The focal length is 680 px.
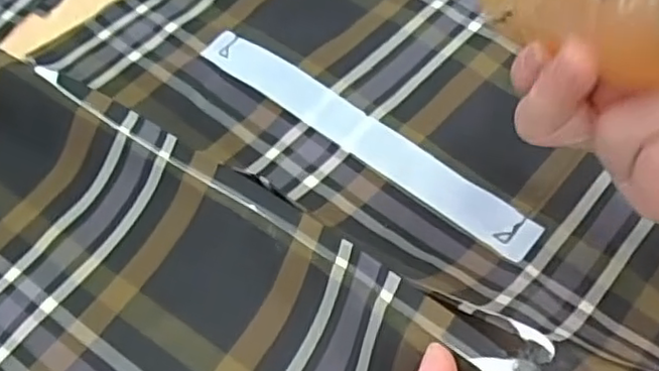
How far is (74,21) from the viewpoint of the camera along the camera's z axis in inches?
16.05

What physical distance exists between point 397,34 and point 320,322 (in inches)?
7.18

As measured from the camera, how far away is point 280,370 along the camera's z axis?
0.288m

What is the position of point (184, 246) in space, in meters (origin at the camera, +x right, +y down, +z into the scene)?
(-0.068, 0.029, 0.318)

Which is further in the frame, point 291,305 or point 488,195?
point 488,195

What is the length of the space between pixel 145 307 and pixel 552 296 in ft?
0.598

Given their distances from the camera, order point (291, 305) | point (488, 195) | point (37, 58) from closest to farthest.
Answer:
point (291, 305) < point (488, 195) < point (37, 58)

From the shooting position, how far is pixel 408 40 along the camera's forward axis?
389mm

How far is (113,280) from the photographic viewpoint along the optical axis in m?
0.316

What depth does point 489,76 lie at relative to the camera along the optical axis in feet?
1.222

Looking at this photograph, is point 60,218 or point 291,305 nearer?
point 291,305

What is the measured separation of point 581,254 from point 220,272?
6.57 inches

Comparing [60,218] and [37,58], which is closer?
[60,218]

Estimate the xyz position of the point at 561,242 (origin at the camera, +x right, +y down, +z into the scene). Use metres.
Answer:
(0.108, 0.027, 0.315)

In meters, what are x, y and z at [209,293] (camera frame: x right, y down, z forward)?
(-0.055, 0.049, 0.307)

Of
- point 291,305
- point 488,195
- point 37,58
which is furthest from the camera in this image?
point 37,58

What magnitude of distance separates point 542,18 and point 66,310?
9.44 inches

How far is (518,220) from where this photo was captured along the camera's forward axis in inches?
12.68

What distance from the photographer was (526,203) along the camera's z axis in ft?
1.079

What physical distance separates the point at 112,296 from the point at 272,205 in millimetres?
86

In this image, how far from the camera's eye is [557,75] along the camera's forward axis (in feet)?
0.768

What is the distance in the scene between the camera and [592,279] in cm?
30.6

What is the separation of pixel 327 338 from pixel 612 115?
0.141m
